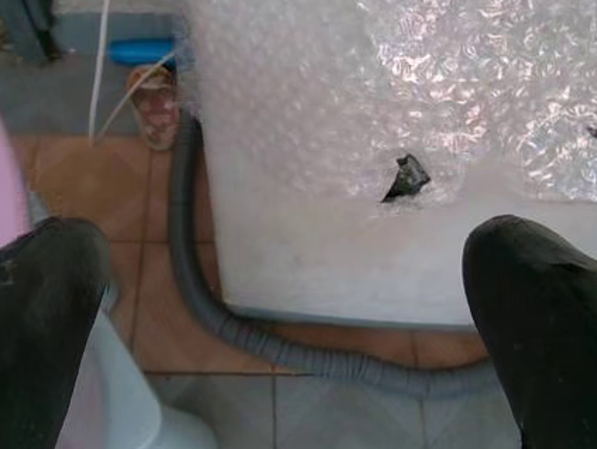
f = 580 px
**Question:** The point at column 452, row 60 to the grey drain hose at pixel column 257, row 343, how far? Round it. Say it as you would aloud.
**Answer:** Sixty-two centimetres

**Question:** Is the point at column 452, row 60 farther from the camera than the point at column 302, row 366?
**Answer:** No

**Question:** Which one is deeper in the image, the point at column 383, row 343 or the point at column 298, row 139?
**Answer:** The point at column 383, row 343

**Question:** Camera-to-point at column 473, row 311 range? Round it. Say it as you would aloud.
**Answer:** Ten centimetres

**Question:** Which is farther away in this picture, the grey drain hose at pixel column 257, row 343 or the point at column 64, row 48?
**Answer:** The point at column 64, row 48

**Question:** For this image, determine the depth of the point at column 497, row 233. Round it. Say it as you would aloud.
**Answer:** Ten centimetres

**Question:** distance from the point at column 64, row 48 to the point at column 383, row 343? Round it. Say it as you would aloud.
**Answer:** Seventy-three centimetres

